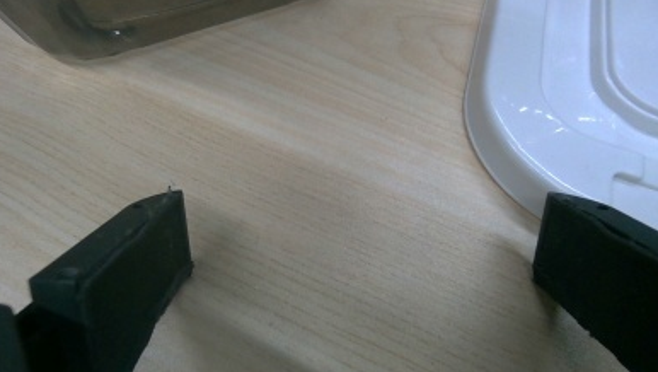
Input: i need the depth for the spot at column 498, row 297
Answer in a sentence.
Output: I'd say 9.5 centimetres.
Input: Need the closer of the spot at column 202, row 330 and the spot at column 394, row 168 to the camera. Answer in a sentence.
Output: The spot at column 202, row 330 is in front.
Input: How far is the spot at column 394, row 168 located from the spot at column 498, row 297? Answer in a sentence.
Output: They're about 4.5 centimetres apart.
